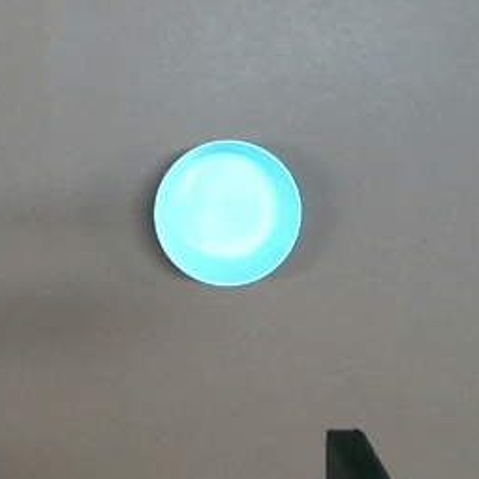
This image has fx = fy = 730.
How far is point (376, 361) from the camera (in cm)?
64.9
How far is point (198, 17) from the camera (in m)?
0.620
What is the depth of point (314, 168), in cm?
63.2
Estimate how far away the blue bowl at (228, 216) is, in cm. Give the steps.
Physical size: about 12.4 cm
Opposite edges: (153, 214), (301, 214)
Size in pixels = 301 - 153 = 148 px
Distance from the camera = focal length * physical size / size in pixels = 730 * 12.4 / 148 = 61.2 cm
